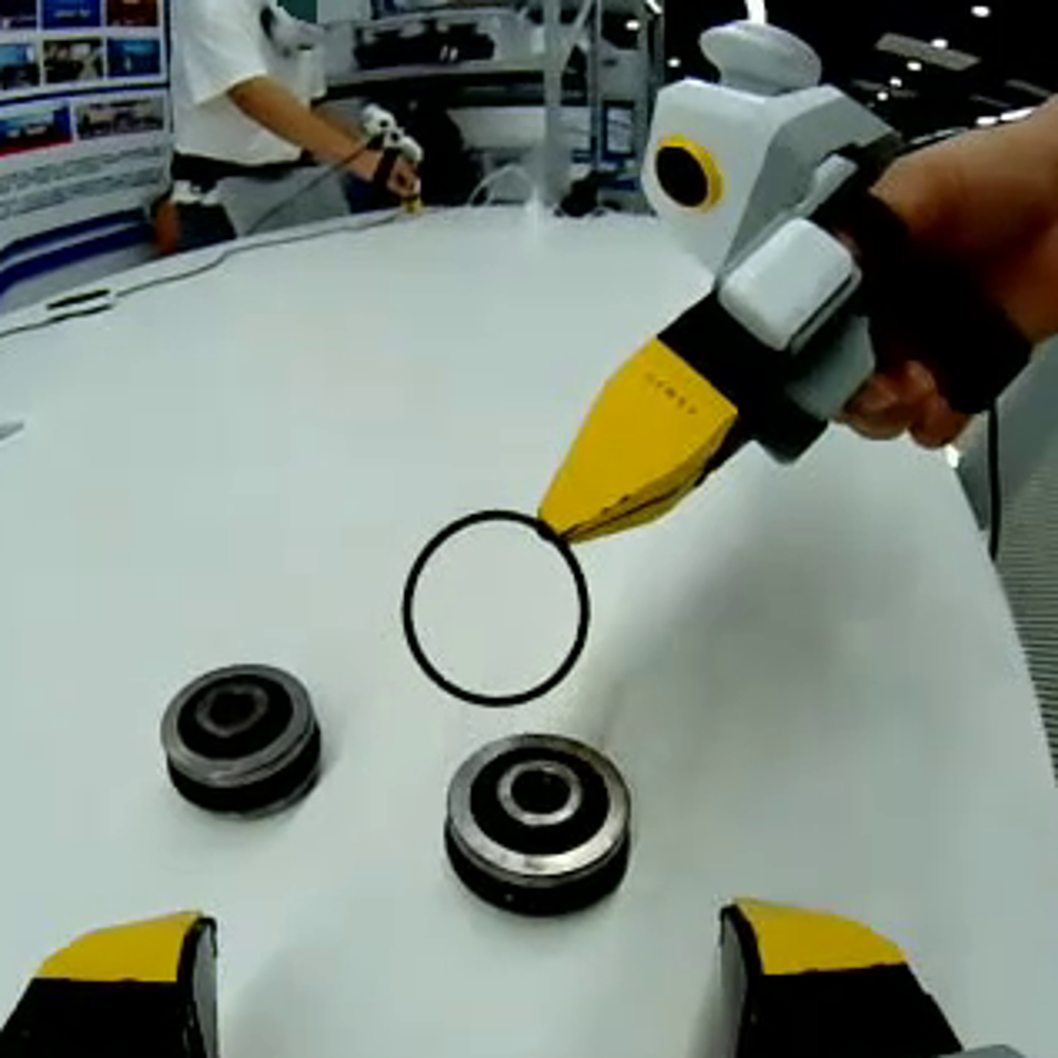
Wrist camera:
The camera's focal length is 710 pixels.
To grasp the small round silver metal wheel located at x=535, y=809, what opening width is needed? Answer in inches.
approximately 1.6 in

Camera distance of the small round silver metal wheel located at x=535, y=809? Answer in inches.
approximately 6.0 in

